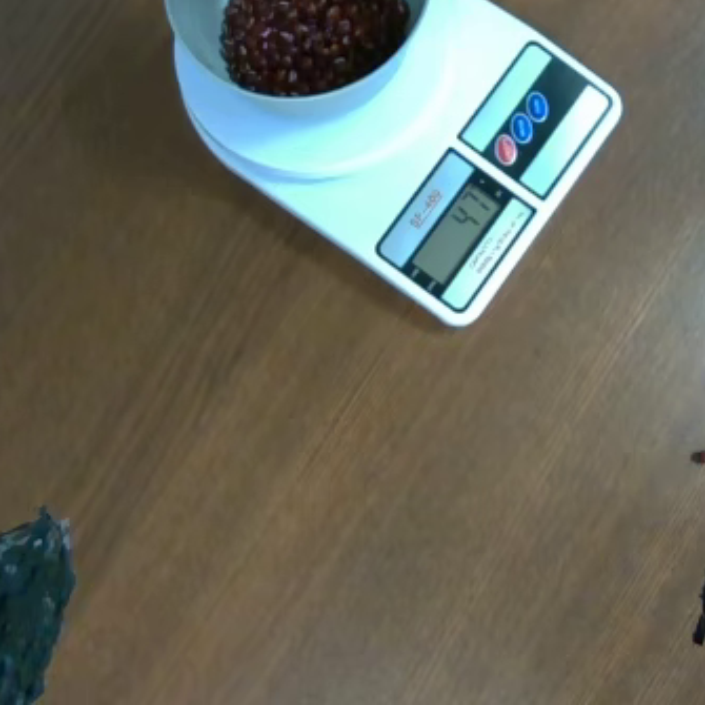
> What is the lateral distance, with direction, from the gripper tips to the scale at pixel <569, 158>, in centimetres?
8.8 centimetres right, more or less.
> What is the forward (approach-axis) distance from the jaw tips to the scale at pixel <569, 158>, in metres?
0.287 metres or so.
